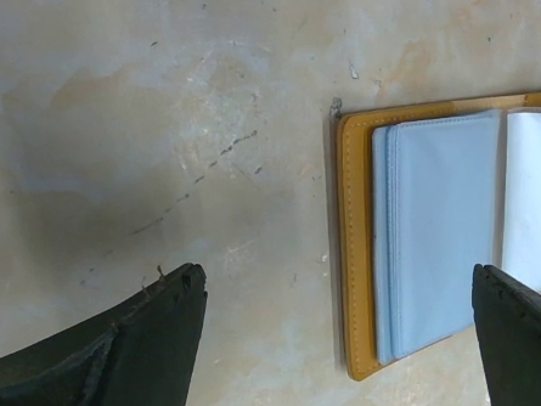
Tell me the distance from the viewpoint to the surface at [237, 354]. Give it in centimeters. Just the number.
18.2

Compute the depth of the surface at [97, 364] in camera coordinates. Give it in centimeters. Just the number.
8.7

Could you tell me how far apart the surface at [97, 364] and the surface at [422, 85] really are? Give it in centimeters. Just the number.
15.8

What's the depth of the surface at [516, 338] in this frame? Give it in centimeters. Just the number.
10.6

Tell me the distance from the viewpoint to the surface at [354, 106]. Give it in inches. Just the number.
7.3

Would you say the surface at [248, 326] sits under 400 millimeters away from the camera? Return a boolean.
true

